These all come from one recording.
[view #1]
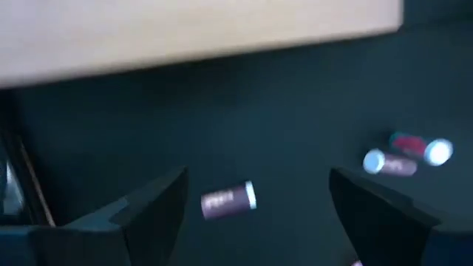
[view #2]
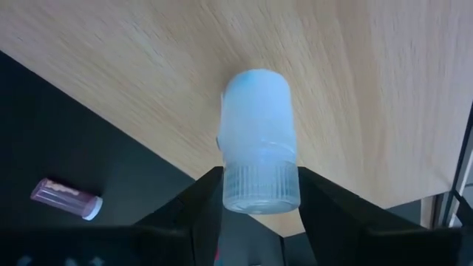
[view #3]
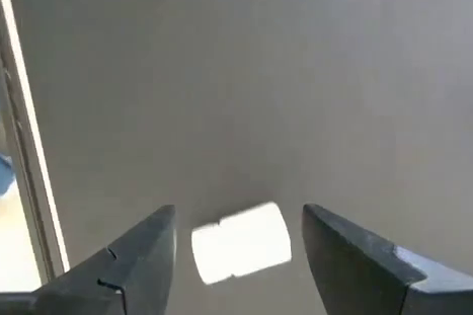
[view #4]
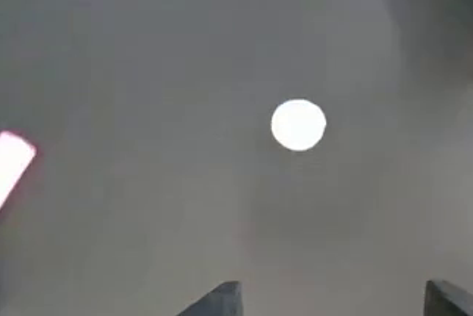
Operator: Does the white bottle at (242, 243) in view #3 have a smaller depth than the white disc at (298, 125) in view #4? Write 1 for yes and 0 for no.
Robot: 1
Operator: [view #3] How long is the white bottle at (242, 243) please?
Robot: approx. 66 mm
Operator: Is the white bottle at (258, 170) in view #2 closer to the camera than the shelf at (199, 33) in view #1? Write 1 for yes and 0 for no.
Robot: 1
